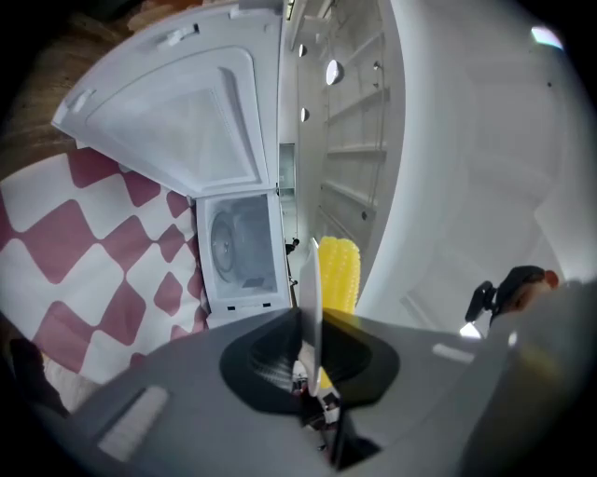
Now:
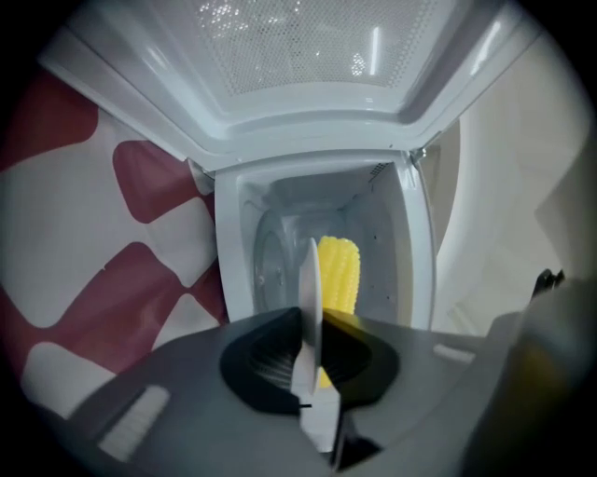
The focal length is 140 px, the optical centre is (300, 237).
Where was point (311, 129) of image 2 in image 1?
[227, 188]
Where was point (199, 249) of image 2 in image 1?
[190, 227]
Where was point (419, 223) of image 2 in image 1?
[275, 219]
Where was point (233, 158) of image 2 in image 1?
[203, 195]
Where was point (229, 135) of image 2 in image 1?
[201, 190]
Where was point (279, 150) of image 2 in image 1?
[218, 193]
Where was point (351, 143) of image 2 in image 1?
[243, 190]
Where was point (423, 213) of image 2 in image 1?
[277, 215]
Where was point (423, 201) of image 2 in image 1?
[278, 210]
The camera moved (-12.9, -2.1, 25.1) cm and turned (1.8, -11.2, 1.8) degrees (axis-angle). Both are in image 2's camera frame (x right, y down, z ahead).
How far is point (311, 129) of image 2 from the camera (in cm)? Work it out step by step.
In image 1: (227, 188)
Lens distortion: too large to triangulate
Estimated depth ~ 9.7 cm
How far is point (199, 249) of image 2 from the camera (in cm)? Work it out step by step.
In image 1: (190, 227)
Lens distortion: too large to triangulate
Estimated depth ~ 11.6 cm
